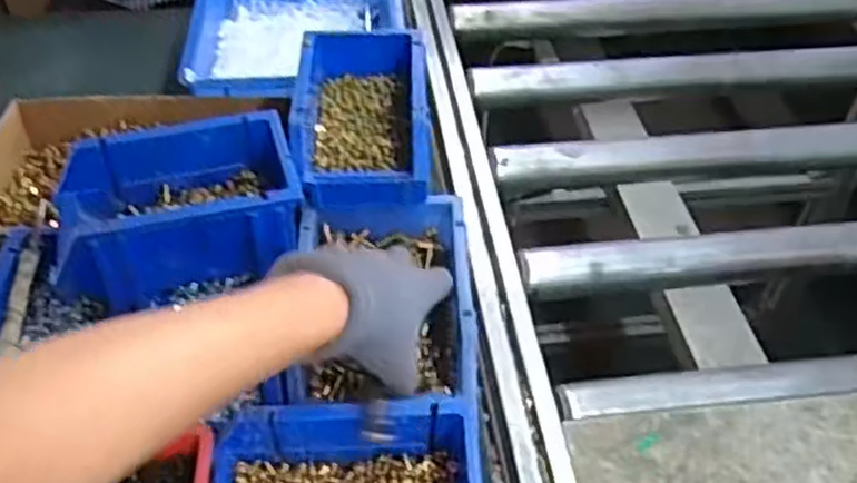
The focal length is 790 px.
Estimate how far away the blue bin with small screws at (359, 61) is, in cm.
62.8
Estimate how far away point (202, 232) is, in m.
0.507
